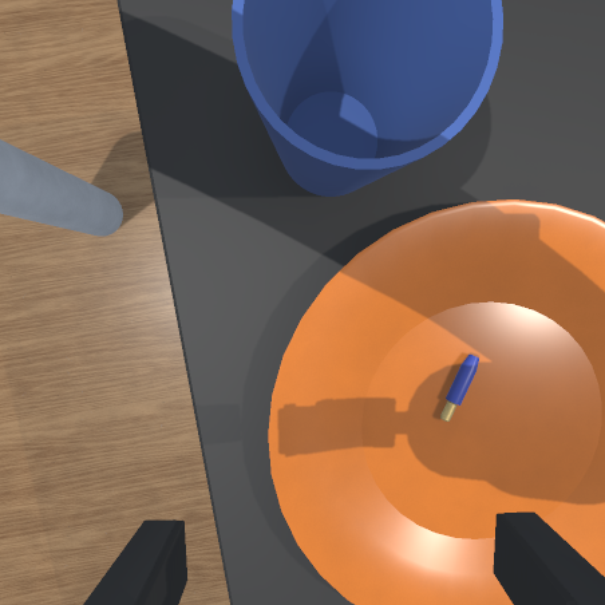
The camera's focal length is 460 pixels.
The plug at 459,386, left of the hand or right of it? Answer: right
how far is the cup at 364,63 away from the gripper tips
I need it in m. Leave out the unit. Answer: 0.193
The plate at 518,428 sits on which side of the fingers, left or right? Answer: right
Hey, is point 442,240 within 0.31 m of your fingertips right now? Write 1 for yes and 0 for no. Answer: 1
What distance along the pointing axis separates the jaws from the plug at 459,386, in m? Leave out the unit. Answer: 0.119
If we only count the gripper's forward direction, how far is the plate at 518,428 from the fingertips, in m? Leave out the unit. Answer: 0.128
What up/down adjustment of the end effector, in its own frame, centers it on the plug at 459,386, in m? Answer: 0.015 up
